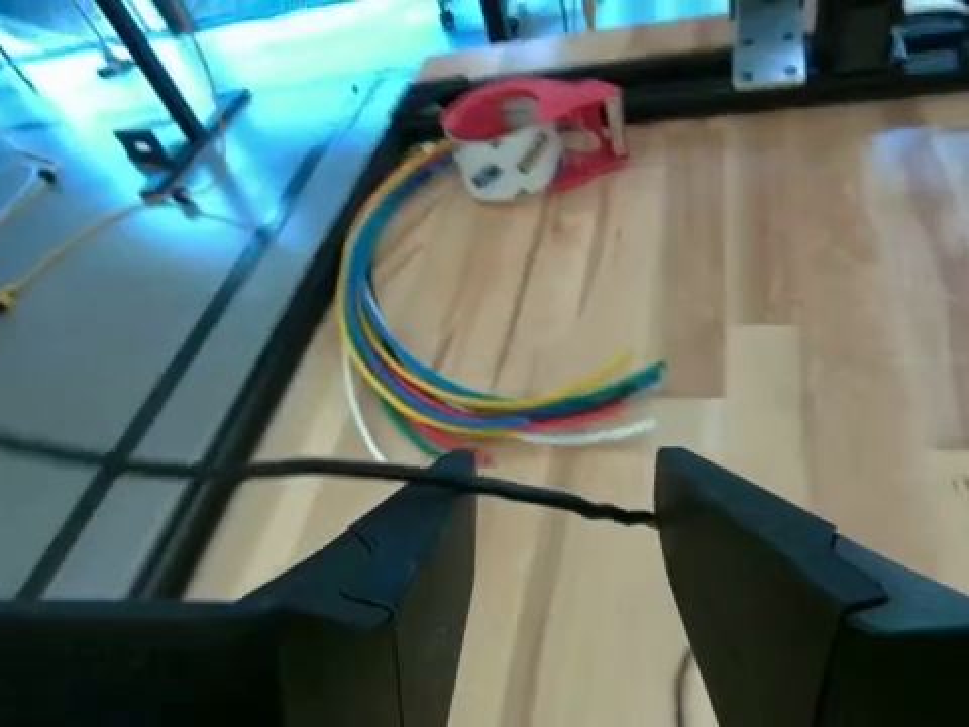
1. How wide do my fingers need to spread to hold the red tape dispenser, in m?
Approx. 0.085 metres
